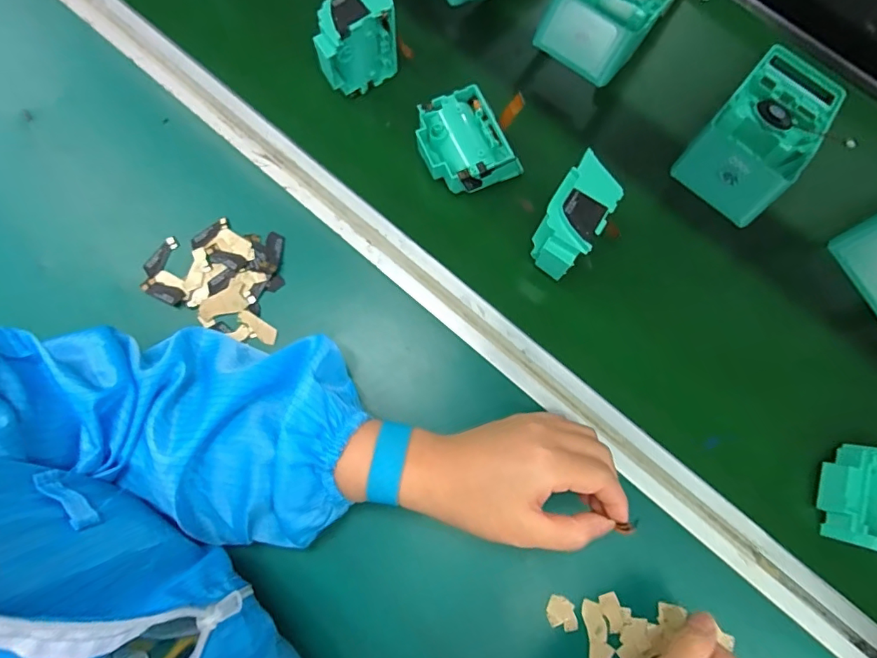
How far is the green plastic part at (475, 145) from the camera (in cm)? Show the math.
Endpoints: (436, 97), (484, 188)
Real size ≈ 8.8 cm
Size in pixels = √((484 − 436)² + (188 − 97)²) = 103 px
Focal length ≈ 490 px
Depth = focal length × real size ÷ size in pixels = 490 × 8.8 ÷ 103 = 41.9 cm
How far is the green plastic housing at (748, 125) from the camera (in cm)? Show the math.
Endpoints: (821, 71), (709, 205)
Real size ≈ 14.9 cm
Size in pixels = √((821 − 709)² + (205 − 71)²) = 175 px
Depth = focal length × real size ÷ size in pixels = 490 × 14.9 ÷ 175 = 41.7 cm
